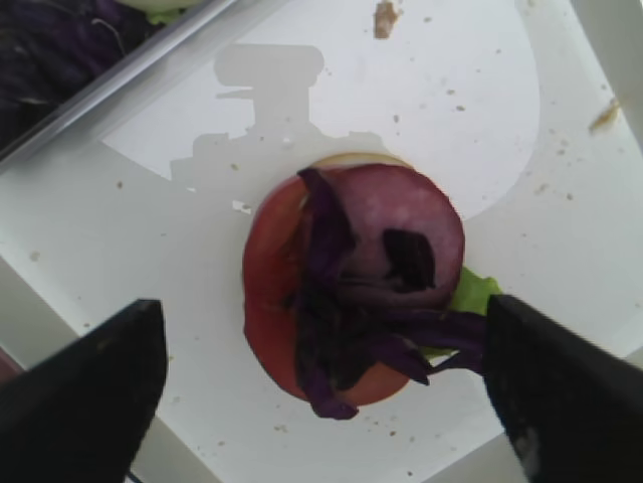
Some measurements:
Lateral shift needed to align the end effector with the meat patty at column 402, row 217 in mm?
25 mm right

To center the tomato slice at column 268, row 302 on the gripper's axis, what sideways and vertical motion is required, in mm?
20 mm left and 23 mm down

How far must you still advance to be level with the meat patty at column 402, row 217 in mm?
47 mm

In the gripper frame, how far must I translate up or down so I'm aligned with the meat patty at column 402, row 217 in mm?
12 mm up

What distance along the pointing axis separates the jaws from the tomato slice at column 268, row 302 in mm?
52 mm

